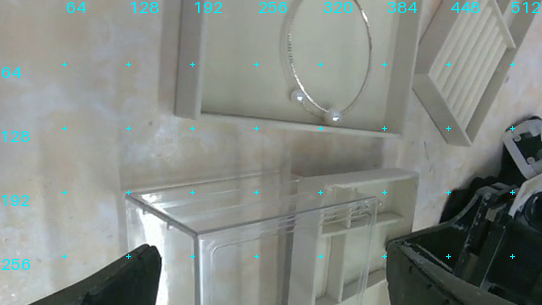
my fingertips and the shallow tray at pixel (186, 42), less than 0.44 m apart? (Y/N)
Y.
